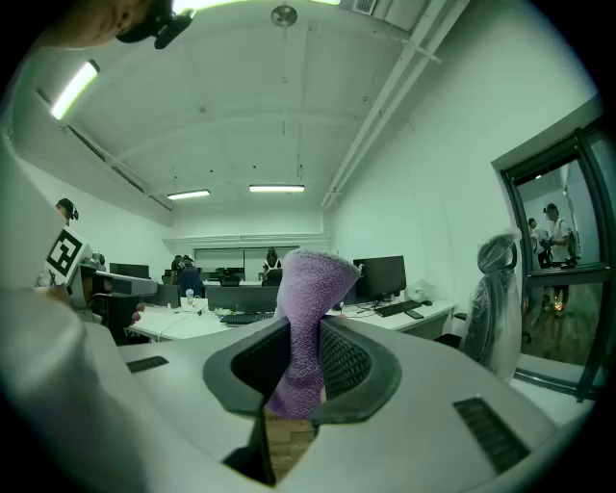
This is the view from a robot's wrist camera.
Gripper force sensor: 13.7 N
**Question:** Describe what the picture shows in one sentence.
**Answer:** A gripper holds a purple fuzzy cloth in a white-walled office with desks, computer monitors and several people in the background.

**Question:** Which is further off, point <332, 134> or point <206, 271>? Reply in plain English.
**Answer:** Point <206, 271> is farther.

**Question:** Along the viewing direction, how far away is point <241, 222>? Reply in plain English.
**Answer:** Depth: 4.21 m.

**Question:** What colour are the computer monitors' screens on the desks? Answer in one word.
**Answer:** Black

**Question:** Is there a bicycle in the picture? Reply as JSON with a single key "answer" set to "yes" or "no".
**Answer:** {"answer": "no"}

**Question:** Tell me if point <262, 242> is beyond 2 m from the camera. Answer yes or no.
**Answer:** yes

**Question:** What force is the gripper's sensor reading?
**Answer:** 13.7 N

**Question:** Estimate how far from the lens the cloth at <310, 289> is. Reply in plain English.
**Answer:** 0.10 m.

